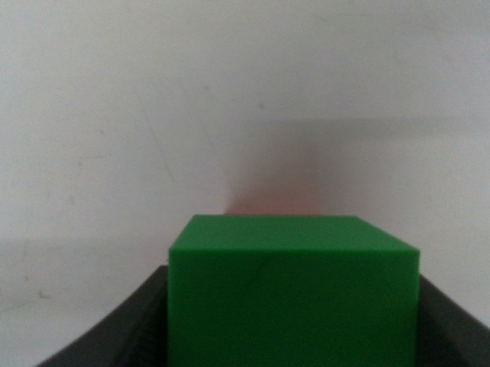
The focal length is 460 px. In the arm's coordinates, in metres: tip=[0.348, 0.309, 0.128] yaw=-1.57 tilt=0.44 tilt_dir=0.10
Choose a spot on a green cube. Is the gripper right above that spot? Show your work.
Green cube: at (292, 296)
Going straight down, the gripper lands at: (281, 305)
Error right in the image ≈ 0.003 m
Error up in the image ≈ 0.005 m
Image right, in the arm's axes = (cos(yaw), sin(yaw)) = (cos(-1.57), sin(-1.57)) = (0.001, -1.000)
Image up, in the arm's axes = (-sin(yaw), cos(yaw)) = (1.000, 0.001)
Move = error right × image right + error up × image up = 0.003 × (0.001, -1.000) + 0.005 × (1.000, 0.001) = (0.005, -0.003) m
New position = tip + move = (0.348, 0.309) + (0.005, -0.003) = (0.353, 0.306) m
Distance to move = √(0.005² + (-0.003)²) = 0.006 m
Lined up (within 0.02 m)? 0.006 < 0.02, so yes
